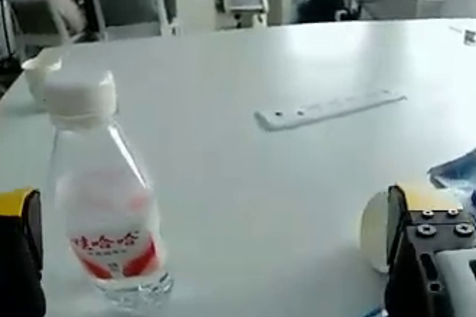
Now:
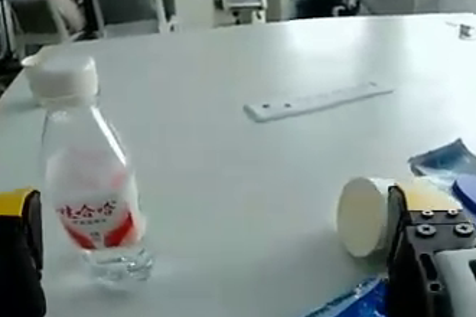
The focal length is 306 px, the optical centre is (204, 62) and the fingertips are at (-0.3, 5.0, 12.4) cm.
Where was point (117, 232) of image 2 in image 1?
[137, 262]
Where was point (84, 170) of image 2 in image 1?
[96, 190]
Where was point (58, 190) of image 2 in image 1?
[69, 215]
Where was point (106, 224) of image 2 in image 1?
[125, 254]
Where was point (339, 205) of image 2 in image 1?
[362, 220]
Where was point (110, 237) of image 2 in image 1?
[129, 267]
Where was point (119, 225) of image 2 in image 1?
[139, 255]
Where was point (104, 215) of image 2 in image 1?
[124, 246]
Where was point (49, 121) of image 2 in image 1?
[60, 138]
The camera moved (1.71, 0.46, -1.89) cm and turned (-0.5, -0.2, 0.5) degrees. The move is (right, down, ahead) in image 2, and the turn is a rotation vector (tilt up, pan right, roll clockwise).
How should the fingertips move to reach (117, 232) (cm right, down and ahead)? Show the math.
Match in image 1: (137, 262)
Lens distortion: too large to triangulate
Depth by eye ~ 15.1 cm
Right of the camera ~ -5.0 cm
Down from the camera ~ 9.8 cm
From the fingertips = (right, down, depth) - fingertips = (-5.0, 9.8, 15.1) - (-0.3, 5.0, 12.4) = (-4.7, 4.8, 2.7) cm
Between the fingers? no
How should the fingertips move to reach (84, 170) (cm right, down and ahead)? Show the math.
Match in image 1: (96, 190)
Lens distortion: too large to triangulate
Depth by eye ~ 14.0 cm
Right of the camera ~ -6.1 cm
Down from the camera ~ 5.5 cm
From the fingertips = (right, down, depth) - fingertips = (-6.1, 5.5, 14.0) - (-0.3, 5.0, 12.4) = (-5.8, 0.5, 1.6) cm
Between the fingers? no
